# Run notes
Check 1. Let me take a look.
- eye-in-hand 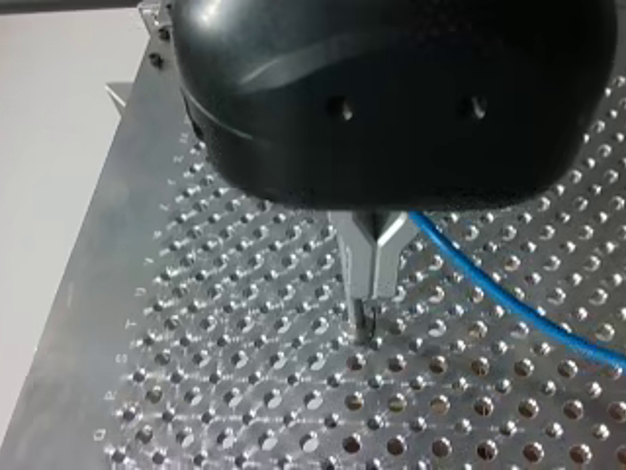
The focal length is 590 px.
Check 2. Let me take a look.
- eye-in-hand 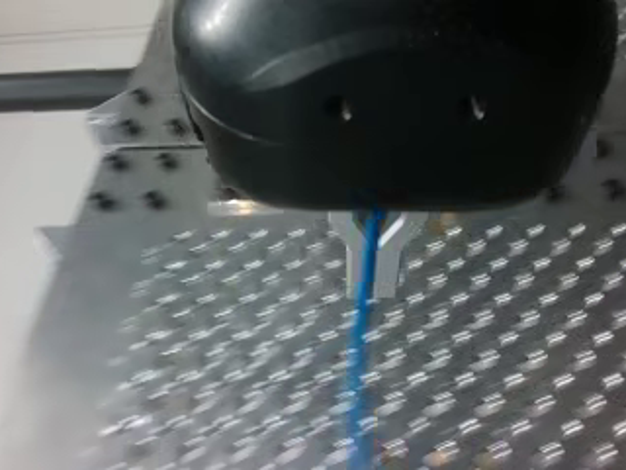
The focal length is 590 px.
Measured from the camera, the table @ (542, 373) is 9.7 inches away.
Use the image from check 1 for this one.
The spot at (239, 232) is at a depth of 13.8 inches.
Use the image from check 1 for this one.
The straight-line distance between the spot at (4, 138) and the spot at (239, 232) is 9.7 inches.
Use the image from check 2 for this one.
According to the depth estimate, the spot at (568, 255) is 11.2 inches from the camera.
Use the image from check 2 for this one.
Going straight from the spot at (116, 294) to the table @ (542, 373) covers 7.9 inches.
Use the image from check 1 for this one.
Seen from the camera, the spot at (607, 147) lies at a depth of 13.9 inches.
